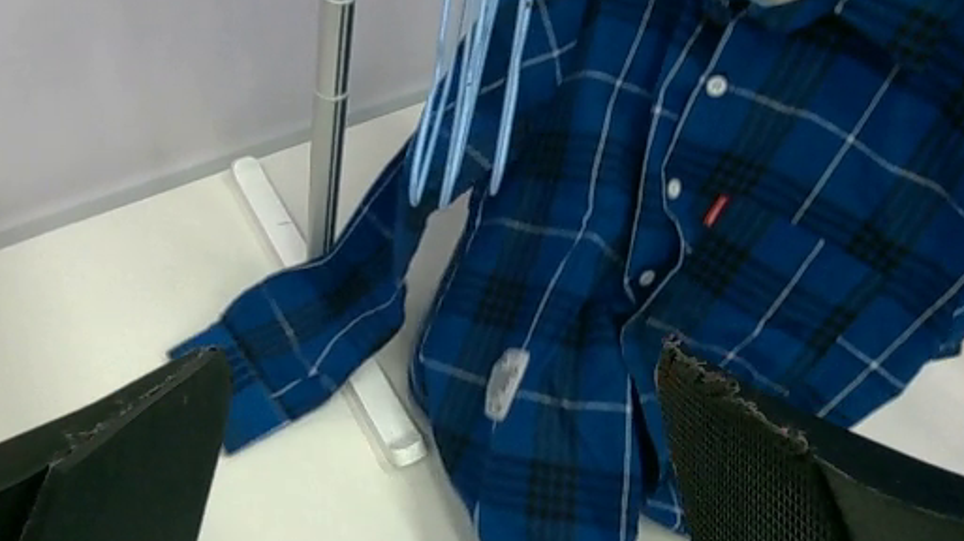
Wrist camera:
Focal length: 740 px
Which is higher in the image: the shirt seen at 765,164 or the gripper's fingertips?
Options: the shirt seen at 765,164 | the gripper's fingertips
the shirt seen at 765,164
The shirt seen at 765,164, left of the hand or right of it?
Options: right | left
right
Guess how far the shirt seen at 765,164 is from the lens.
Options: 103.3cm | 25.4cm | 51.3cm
51.3cm
